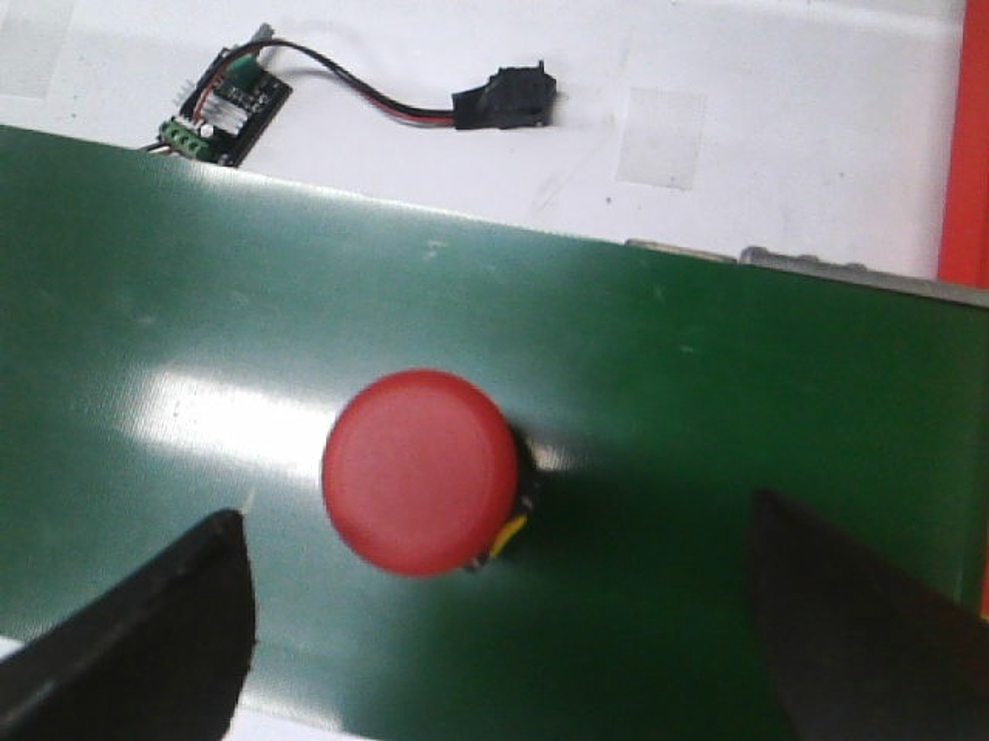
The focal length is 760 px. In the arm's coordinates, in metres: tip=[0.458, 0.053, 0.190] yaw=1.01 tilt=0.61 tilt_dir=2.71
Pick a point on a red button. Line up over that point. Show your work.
Red button: pixel (421, 462)
Going straight down, the gripper lands at: (539, 554)
Gap right in the image ≈ -0.015 m
Gap up in the image ≈ 0.017 m
Image right, in the arm's axes = (cos(yaw), sin(yaw)) = (cos(1.01), sin(1.01)) = (0.532, 0.847)
Image up, in the arm's axes = (-sin(yaw), cos(yaw)) = (-0.847, 0.532)
Move = gap right × image right + gap up × image up = -0.015 × (0.532, 0.847) + 0.017 × (-0.847, 0.532) = (-0.022, -0.004) m
Target = tip + move = (0.458, 0.053) + (-0.022, -0.004) = (0.436, 0.049) m
Length of the move = √((-0.022)² + (-0.004)²) = 0.022 m
Lined up already (within 0.02 m)? 0.022 ≥ 0.02, so no
